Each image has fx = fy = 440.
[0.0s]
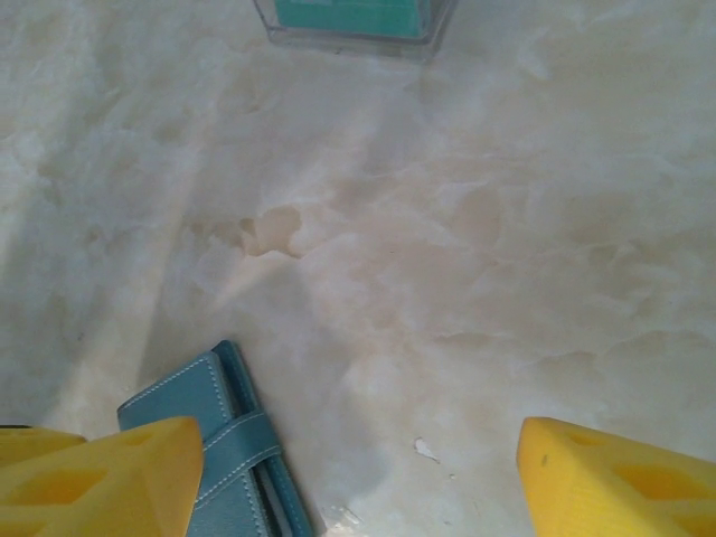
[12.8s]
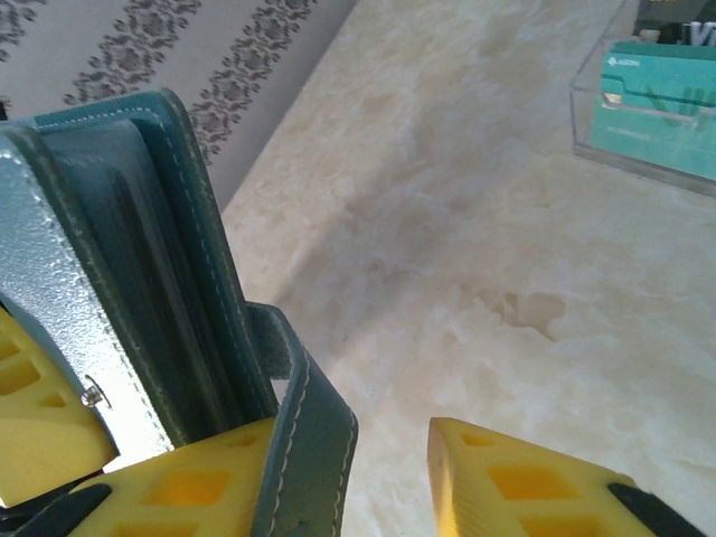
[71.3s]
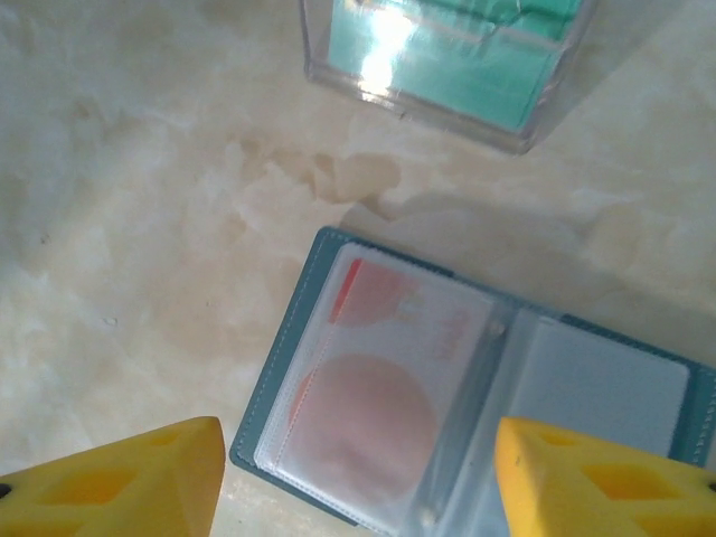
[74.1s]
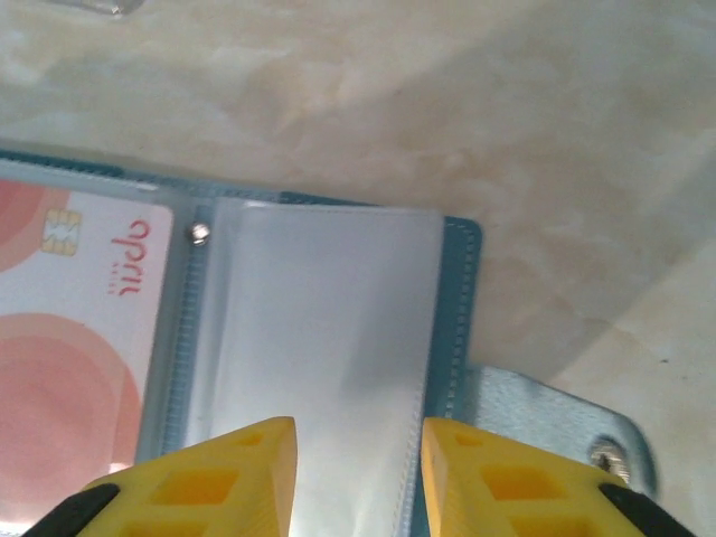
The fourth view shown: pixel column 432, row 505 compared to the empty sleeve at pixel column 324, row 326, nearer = Pixel column 432, row 505
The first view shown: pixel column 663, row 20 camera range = 167 mm
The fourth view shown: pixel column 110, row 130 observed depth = 125 mm
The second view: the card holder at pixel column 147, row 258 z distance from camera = 67 mm
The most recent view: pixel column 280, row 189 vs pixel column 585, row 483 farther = Pixel column 280, row 189
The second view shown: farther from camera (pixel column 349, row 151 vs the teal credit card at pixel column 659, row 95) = Pixel column 349, row 151
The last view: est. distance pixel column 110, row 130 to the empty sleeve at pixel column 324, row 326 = 83 mm
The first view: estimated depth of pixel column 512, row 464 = 162 mm
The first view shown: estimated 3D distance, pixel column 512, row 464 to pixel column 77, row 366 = 263 mm
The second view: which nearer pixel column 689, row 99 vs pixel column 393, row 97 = Pixel column 689, row 99
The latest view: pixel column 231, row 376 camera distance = 117 mm
